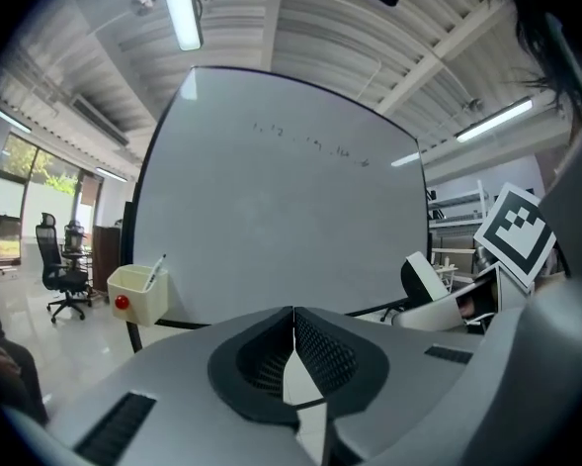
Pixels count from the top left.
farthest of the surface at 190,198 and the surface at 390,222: the surface at 390,222
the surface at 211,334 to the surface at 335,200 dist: 0.460 meters
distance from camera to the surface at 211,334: 0.064 meters
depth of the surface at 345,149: 0.481 meters
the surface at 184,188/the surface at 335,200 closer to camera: the surface at 184,188
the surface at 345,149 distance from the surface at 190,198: 0.522 meters
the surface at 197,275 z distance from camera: 0.337 meters
